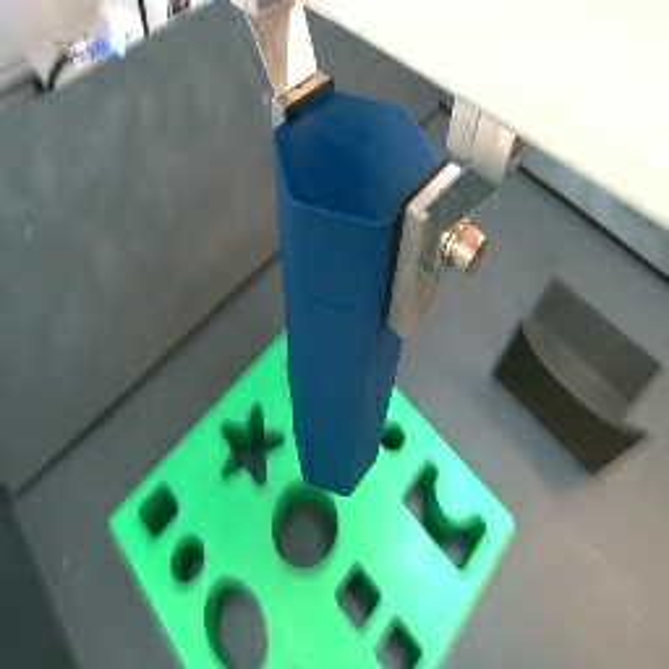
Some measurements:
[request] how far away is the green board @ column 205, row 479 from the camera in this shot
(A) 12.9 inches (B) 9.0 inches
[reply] A
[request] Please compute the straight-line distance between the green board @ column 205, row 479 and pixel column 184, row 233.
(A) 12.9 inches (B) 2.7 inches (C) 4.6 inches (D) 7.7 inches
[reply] D
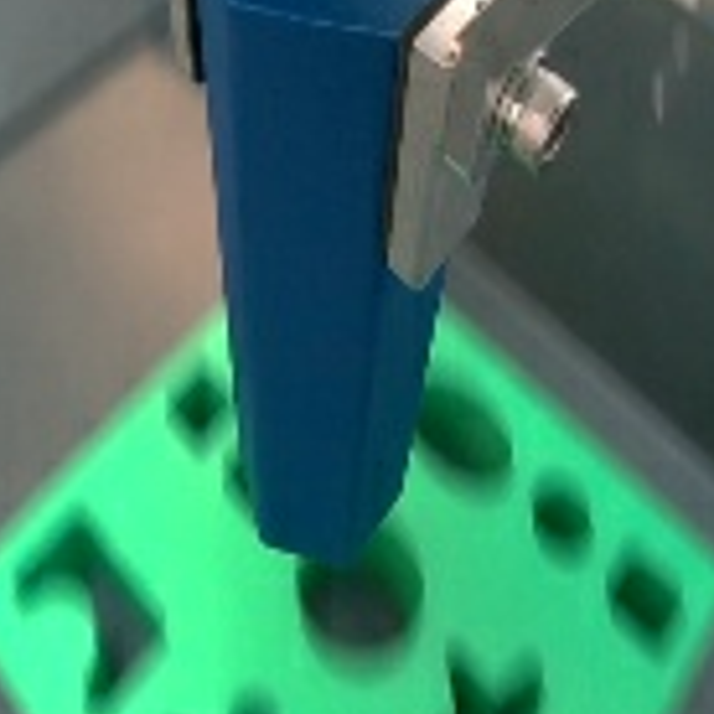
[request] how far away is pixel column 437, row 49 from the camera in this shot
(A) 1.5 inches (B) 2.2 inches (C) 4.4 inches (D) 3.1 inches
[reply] C
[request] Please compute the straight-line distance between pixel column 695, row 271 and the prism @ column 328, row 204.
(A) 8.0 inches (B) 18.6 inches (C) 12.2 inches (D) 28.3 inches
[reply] C
